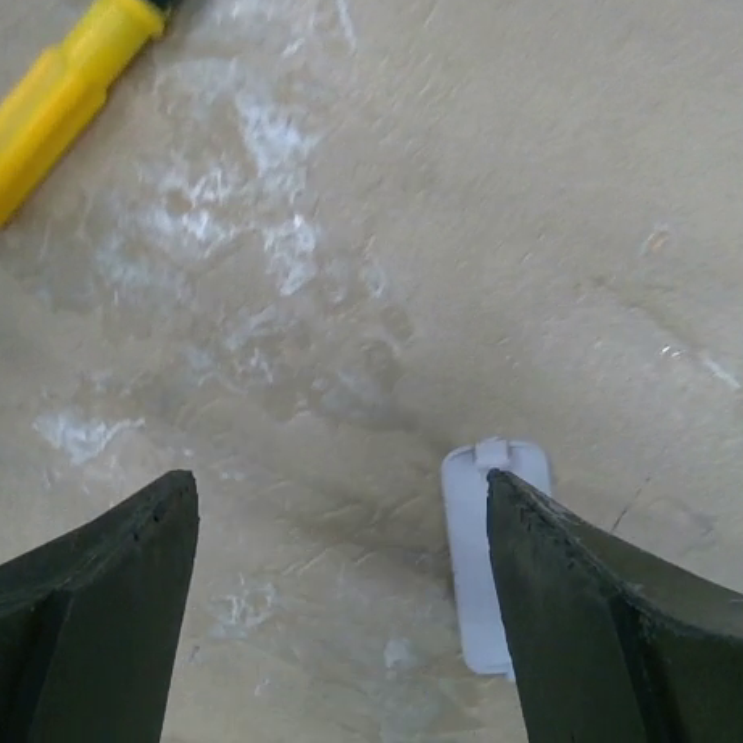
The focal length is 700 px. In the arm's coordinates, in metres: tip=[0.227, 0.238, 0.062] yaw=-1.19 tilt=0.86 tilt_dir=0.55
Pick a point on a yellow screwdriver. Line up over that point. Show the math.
Yellow screwdriver: at (45, 110)
Where the gripper would land: (375, 466)
Offset right in the image ≈ -0.084 m
Offset up in the image ≈ 0.096 m
Image right, in the arm's axes = (cos(yaw), sin(yaw)) = (cos(-1.19), sin(-1.19)) = (0.372, -0.928)
Image up, in the arm's axes = (-sin(yaw), cos(yaw)) = (0.928, 0.372)
Move = offset right * image right + offset up * image up = -0.084 * (0.372, -0.928) + 0.096 * (0.928, 0.372) = (0.058, 0.114) m
Target = tip + move = (0.227, 0.238) + (0.058, 0.114) = (0.285, 0.352) m
Length of the move = sqrt(0.058^2 + 0.114^2) = 0.128 m
Lined up already (within 0.02 m)? 0.128 >= 0.02, so no
